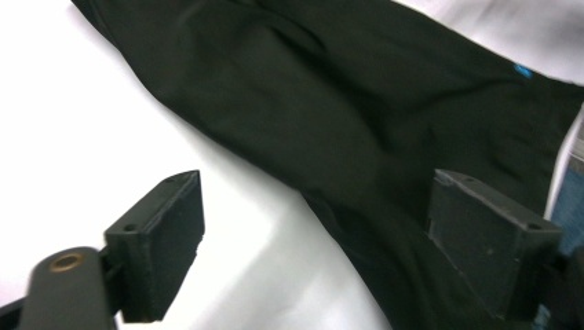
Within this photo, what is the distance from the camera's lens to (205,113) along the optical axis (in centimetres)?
17.9

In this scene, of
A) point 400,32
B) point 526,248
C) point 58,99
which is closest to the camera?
point 526,248

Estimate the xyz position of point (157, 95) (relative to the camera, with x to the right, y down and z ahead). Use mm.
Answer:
(-84, -44, 186)

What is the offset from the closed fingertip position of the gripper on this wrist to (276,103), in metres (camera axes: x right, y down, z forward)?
(-0.019, -0.047, 0.077)

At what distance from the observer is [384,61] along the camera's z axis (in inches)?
8.57

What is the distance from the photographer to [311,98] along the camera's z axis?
196 mm

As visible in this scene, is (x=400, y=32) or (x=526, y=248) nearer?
(x=526, y=248)

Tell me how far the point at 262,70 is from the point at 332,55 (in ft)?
0.179

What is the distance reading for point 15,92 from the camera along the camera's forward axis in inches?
7.47

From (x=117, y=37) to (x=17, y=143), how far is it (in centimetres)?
9.8

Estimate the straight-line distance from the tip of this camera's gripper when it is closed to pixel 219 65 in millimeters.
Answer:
130

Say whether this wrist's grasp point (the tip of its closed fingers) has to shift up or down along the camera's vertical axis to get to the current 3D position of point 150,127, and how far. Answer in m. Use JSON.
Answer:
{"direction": "up", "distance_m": 0.032}

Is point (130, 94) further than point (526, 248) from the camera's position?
Yes

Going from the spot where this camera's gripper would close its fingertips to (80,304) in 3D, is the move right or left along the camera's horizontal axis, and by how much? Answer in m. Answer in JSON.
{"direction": "left", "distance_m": 0.047}

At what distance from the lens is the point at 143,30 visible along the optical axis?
222 mm

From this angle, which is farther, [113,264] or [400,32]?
[400,32]

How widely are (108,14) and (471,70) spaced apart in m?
0.277

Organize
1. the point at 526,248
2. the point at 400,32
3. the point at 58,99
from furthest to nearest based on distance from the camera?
the point at 400,32
the point at 58,99
the point at 526,248

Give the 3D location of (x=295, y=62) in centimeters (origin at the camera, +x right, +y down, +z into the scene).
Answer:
(0.3, -7.3, 21.0)

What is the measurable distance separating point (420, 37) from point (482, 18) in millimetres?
99

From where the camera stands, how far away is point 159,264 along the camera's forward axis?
68 millimetres

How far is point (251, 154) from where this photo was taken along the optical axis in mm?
169

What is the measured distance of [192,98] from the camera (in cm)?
18.4

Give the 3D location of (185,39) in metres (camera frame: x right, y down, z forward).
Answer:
(-0.076, -0.090, 0.212)

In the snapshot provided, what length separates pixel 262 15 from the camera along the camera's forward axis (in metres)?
0.237

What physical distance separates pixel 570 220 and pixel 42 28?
1.516ft

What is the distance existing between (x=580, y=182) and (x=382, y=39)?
243 millimetres
